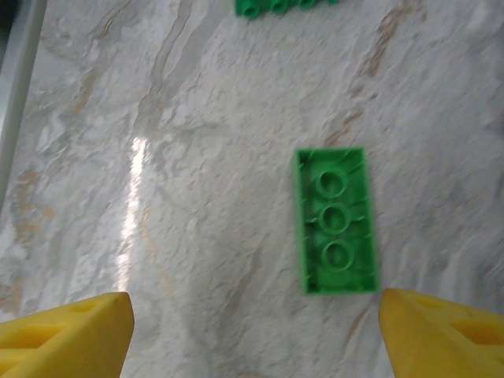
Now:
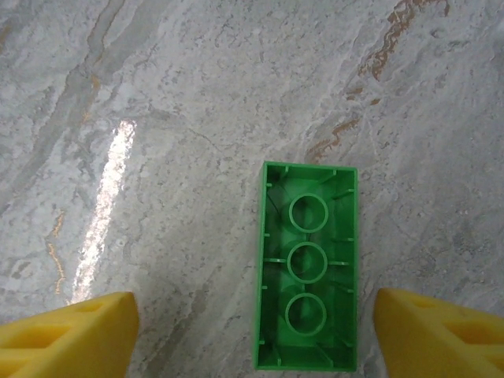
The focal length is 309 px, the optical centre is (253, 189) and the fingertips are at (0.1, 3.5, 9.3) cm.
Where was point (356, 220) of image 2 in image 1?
[367, 187]
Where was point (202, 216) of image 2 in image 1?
[251, 198]
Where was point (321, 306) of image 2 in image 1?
[348, 248]
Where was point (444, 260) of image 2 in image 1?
[442, 213]
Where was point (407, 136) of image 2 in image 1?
[402, 120]
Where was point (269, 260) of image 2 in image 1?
[306, 221]
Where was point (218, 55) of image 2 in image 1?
[248, 75]
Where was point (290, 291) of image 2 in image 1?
[324, 244]
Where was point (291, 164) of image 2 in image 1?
[315, 149]
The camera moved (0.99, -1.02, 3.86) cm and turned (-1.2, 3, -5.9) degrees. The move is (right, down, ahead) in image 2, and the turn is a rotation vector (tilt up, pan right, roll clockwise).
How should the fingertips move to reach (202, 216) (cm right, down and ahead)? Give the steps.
Match in image 1: (251, 198)
Lens distortion: small
Corrected for the turn = (251, 198) rotated by (1.2, -3, 5.9) degrees = (234, 190)
Shift in x = 234 − 202 = 32 px
Pixels from centre = 234 − 253 = -19 px
Depth = (focal length × move right − pixels from centre × move ahead) ÷ shift = (309 × 0.99 − (-19) × 3.86) ÷ 32 = (305.91 − (-73.34)) ÷ 32 = 379.25 ÷ 32 = 11.9 cm
Right of the camera = (x − centre x) × depth ÷ focal length = (202 − 253) × 11.9 ÷ 309 = -2.0 cm
Down from the camera = (y − centre y) × depth ÷ focal length = (216 − 189) × 11.9 ÷ 309 = 1.0 cm
From the fingertips = (right, down, depth) − fingertips = (-2.0, 1.0, 11.9) − (0.1, 3.5, 9.3) = (-2.1, -2.5, 2.6) cm
Between the fingers? no
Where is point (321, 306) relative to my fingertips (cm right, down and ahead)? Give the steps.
Match in image 1: (348, 248)
Lens distortion: small
Corrected for the turn = (348, 248) rotated by (1.2, -3, 5.9) degrees = (324, 249)
Shift in y = 249 − 306 = -57 px
Pixels from centre = 249 − 189 = 60 px
Depth = (focal length × move down − pixels from centre × move ahead) ÷ shift = (309 × (-1.02) − 60 × 3.86) ÷ (-57) = (-315.18 − 231.6) ÷ (-57) = -546.78 ÷ (-57) = 9.6 cm
Right of the camera = (x − centre x) × depth ÷ focal length = (321 − 253) × 9.6 ÷ 309 = 2.1 cm
Down from the camera = (y − centre y) × depth ÷ focal length = (306 − 189) × 9.6 ÷ 309 = 3.6 cm
From the fingertips = (right, down, depth) − fingertips = (2.1, 3.6, 9.6) − (0.1, 3.5, 9.3) = (2.0, 0.1, 0.3) cm
Between the fingers? maybe
